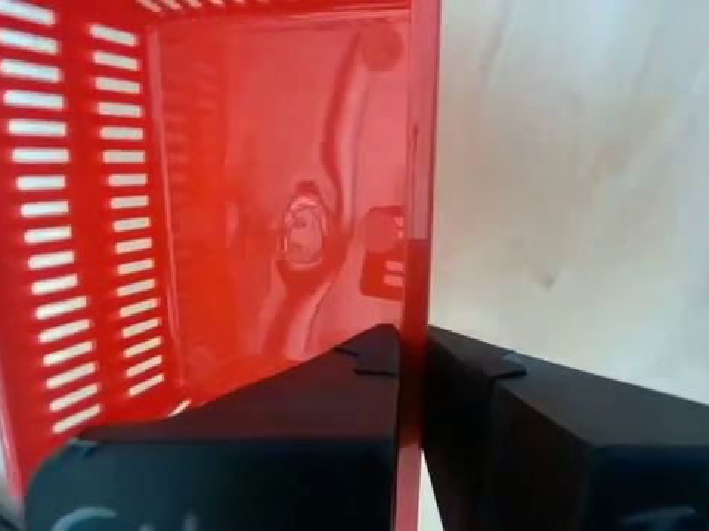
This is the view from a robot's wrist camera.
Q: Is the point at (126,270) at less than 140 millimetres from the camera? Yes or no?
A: No.
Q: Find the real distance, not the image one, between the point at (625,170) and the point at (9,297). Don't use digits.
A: Two hundred eleven millimetres.
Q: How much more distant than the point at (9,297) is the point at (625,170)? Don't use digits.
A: Thirty-three millimetres.
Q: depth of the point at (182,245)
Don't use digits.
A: One hundred ninety-three millimetres.
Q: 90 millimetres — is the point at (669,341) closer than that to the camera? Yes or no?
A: No.
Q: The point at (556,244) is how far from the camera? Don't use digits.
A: One hundred ninety millimetres.
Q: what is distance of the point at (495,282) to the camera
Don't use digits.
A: Two hundred two millimetres.
